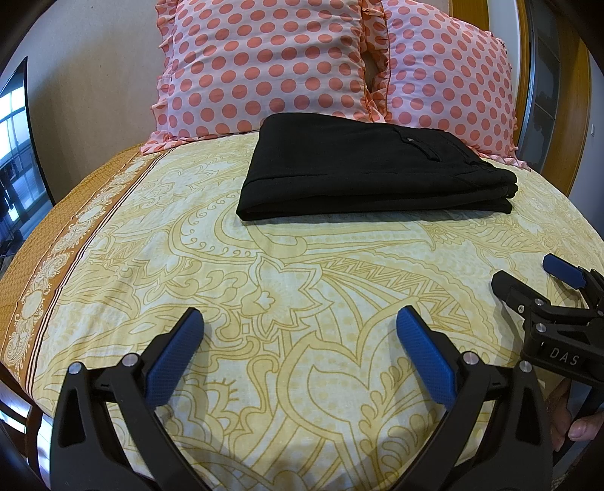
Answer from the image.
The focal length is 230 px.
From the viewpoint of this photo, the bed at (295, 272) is 14 centimeters away.
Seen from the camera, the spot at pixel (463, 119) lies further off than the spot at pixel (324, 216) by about 17 centimeters.
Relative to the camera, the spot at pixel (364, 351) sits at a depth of 10 centimeters.
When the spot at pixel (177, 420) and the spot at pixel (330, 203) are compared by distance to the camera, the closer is the spot at pixel (177, 420).
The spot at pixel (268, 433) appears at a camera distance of 7 centimeters.
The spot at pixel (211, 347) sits 10 centimeters from the camera.
